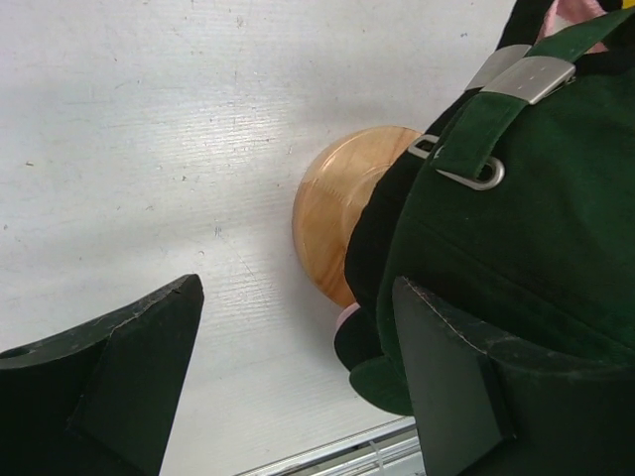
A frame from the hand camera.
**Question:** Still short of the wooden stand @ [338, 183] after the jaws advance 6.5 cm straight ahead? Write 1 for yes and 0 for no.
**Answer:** 1

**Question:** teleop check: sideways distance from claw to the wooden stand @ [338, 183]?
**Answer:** Right by 2.6 cm

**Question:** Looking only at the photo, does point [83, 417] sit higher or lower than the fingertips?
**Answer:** Lower

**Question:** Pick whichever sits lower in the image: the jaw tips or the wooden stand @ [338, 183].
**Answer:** The jaw tips

